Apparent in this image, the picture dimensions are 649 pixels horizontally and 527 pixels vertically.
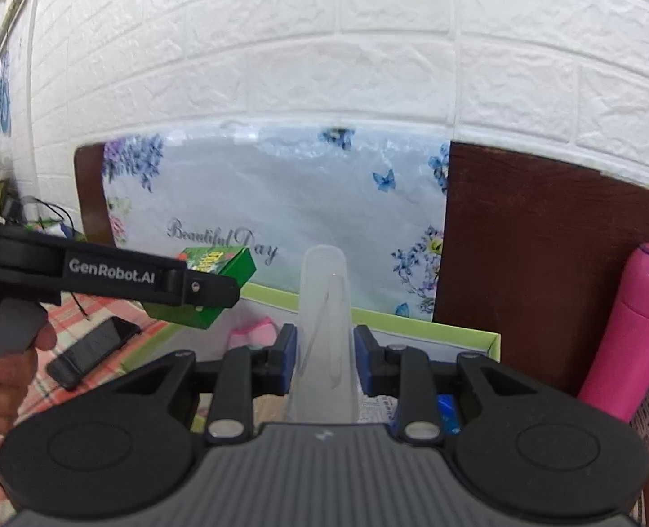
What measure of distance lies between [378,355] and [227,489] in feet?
0.23

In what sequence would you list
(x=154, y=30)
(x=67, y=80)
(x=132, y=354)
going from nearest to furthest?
(x=132, y=354), (x=154, y=30), (x=67, y=80)

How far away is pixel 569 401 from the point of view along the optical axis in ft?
0.18

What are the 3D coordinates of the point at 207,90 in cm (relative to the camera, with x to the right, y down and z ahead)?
(-13.2, -19.4, 32.5)

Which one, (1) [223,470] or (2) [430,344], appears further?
(2) [430,344]

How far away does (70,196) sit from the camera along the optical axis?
1.878 ft

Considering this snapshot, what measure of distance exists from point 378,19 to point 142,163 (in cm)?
33.3

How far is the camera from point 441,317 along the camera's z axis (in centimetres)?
28.2

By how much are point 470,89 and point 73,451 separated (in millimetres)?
296

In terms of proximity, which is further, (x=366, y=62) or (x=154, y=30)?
(x=154, y=30)

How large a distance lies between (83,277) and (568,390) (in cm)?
37.7

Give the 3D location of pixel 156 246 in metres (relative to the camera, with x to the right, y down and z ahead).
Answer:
(-0.235, -0.022, 0.428)

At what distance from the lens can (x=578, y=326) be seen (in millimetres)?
226

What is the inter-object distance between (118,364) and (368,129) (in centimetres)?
38.7

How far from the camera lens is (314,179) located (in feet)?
0.94

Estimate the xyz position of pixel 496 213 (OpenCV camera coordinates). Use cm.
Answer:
(13.2, -3.7, 23.0)

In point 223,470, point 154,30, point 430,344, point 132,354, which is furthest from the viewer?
point 154,30

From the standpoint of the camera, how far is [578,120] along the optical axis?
0.619 ft

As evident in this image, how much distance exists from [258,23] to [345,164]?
180mm

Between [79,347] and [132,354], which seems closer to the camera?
[132,354]

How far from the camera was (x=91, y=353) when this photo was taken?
1.139 ft

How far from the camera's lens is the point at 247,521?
0.117 feet

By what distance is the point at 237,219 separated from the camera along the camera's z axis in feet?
1.12
